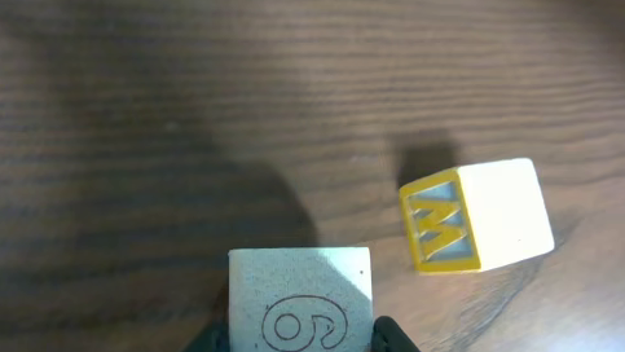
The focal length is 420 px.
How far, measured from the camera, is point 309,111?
0.452 feet

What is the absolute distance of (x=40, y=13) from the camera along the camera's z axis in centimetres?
10.8

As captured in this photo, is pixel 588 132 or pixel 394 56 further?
pixel 588 132

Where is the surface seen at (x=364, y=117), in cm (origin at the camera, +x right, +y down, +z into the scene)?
(1.8, -2.0, 14.7)

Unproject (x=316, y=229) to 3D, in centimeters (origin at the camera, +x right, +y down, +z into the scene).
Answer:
(0.1, 1.7, 12.9)

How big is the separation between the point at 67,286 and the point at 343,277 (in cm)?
6.6

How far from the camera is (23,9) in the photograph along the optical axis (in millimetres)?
107

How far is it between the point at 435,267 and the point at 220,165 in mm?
73

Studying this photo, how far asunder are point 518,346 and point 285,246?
0.100 metres

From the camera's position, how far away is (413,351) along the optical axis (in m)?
0.075

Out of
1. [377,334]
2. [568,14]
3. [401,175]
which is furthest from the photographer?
[568,14]

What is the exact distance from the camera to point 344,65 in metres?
0.149

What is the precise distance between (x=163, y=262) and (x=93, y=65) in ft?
0.183

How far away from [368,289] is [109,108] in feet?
0.266

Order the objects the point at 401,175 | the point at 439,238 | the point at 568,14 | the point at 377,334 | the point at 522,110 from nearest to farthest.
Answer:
the point at 377,334
the point at 439,238
the point at 401,175
the point at 522,110
the point at 568,14

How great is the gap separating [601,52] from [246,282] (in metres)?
0.234

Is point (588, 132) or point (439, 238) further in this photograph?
point (588, 132)

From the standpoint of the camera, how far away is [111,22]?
11.6 centimetres

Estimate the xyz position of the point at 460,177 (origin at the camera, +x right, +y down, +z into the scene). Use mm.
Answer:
(42, 1, 120)

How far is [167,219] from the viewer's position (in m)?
0.110

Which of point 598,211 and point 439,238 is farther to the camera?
point 598,211

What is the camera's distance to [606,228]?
19.5 centimetres

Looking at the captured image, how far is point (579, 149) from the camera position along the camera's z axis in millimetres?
199
